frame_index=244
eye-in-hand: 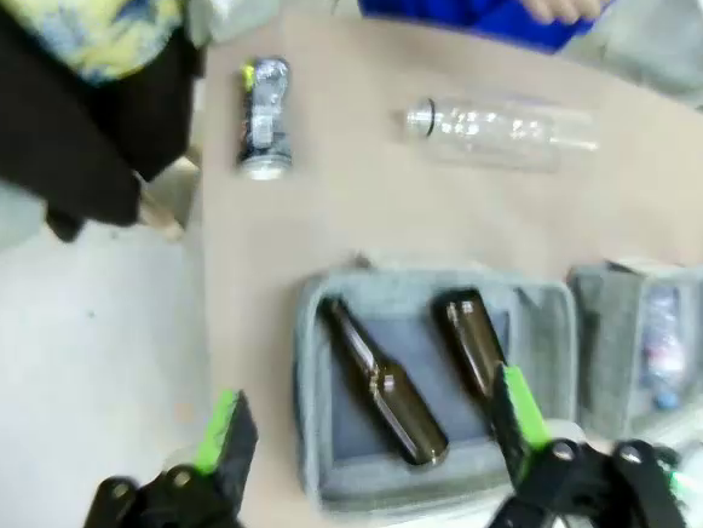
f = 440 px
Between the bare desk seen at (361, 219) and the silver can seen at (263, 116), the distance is 0.145 m.
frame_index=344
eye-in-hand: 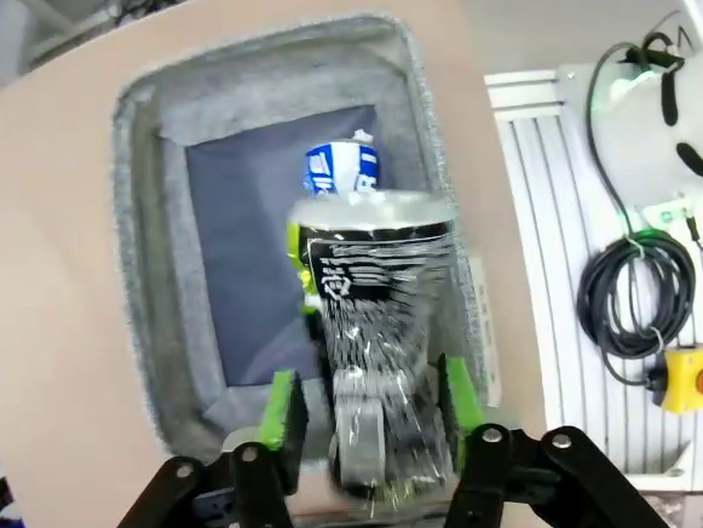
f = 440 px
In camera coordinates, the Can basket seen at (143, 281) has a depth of 0.284 m.
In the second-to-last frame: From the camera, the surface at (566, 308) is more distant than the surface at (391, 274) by 0.056 m.
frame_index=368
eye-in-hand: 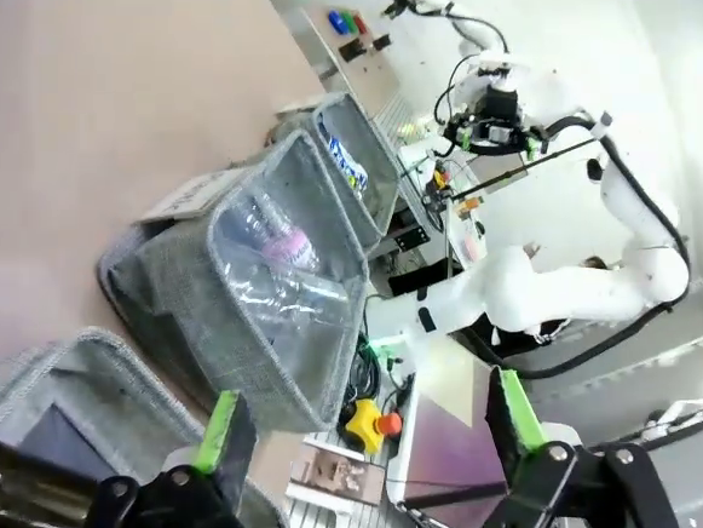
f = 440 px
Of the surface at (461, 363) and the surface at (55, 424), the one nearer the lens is the surface at (55, 424).
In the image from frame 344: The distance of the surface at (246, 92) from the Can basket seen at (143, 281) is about 0.169 m.
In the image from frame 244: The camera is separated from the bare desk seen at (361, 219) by 0.450 m.
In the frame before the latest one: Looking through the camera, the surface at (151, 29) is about 0.359 m away.
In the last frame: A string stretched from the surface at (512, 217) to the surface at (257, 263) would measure 3.518 m.
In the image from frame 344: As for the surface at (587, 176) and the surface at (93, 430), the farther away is the surface at (587, 176).
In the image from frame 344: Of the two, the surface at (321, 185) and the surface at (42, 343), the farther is the surface at (42, 343).
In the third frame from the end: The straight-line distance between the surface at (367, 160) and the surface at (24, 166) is 0.343 m.
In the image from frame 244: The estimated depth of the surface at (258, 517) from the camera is 0.398 m.
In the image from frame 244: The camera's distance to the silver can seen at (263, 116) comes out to 0.386 m.
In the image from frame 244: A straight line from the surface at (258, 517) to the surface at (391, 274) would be 0.289 m long.
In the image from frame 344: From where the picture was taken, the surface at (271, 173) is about 0.339 m away.
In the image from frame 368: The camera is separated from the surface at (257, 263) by 0.504 m.
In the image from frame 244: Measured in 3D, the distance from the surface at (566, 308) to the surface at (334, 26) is 0.410 m.
